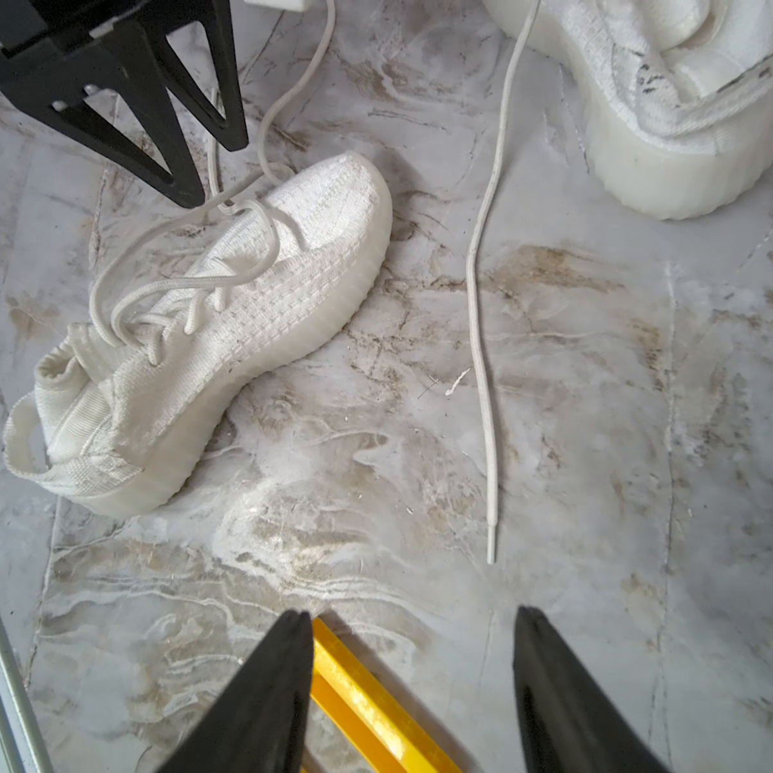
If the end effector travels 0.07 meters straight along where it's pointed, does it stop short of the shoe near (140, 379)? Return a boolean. True
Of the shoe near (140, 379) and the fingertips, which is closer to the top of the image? The shoe near (140, 379)
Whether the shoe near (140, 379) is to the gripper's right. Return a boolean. False
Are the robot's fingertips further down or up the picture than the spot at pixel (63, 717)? Up
